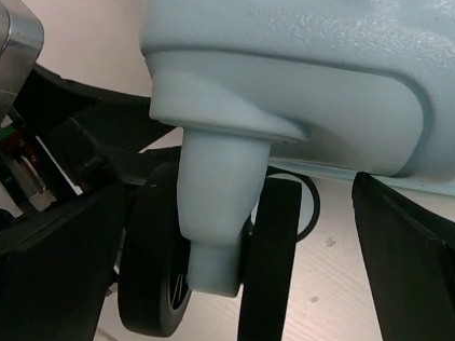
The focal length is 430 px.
[request] gripper needs to line up with the black twin caster wheel seen at (154, 291). which way should it move sideways, left or right?
[reply] left
[request] Answer right or left: where is the small wheel seen at (269, 262) relative to the black twin caster wheel seen at (154, 291) in the photo?
[reply] right
